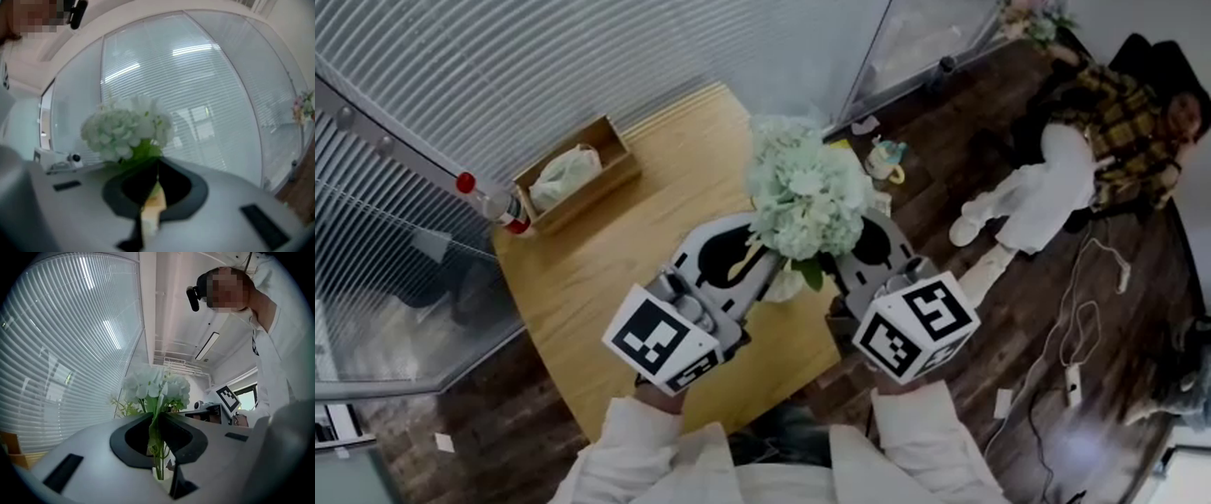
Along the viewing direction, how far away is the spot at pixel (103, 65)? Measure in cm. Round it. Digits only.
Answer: 63
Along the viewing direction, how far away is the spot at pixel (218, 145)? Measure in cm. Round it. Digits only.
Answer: 48
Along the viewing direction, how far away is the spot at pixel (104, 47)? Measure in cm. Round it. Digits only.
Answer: 65
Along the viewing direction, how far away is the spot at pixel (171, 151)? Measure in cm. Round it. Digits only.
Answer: 53
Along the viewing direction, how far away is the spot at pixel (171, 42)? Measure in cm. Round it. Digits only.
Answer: 54
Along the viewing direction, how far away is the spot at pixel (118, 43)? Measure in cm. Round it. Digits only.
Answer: 62
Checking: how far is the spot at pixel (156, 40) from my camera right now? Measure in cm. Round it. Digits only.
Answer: 56
